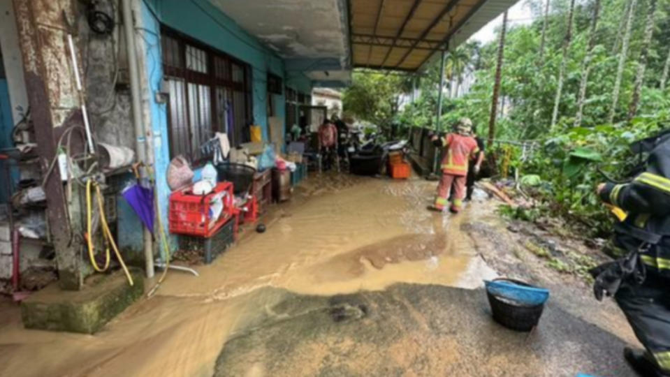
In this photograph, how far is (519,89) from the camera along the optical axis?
12797 millimetres

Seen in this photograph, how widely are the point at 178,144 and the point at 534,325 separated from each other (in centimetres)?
432

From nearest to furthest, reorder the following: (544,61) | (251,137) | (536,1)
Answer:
1. (251,137)
2. (544,61)
3. (536,1)

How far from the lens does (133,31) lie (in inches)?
127

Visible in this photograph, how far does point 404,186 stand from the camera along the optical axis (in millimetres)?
8781

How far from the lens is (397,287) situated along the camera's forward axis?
3537mm

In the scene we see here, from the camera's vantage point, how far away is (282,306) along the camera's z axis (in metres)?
3.17

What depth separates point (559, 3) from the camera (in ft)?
77.9

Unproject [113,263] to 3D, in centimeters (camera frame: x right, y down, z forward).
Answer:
(-215, 73, 336)

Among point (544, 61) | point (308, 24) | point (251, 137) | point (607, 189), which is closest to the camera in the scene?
point (607, 189)

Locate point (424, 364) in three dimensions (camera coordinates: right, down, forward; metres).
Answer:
(0.63, 1.24, 2.43)

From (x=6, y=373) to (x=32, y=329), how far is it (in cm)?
50

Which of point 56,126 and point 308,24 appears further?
point 308,24

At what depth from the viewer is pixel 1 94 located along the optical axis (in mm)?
3438

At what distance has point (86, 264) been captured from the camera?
2.99m

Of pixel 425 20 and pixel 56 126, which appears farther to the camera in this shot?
pixel 425 20

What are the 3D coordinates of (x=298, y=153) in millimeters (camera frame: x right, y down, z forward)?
(-891, -848, 8484)

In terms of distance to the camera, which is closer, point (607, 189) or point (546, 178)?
point (607, 189)

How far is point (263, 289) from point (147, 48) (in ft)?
8.88

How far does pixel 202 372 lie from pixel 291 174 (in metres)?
5.99

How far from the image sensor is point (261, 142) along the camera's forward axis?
6.82 m

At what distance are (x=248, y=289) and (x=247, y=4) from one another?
12.4ft

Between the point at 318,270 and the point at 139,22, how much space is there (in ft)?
10.2
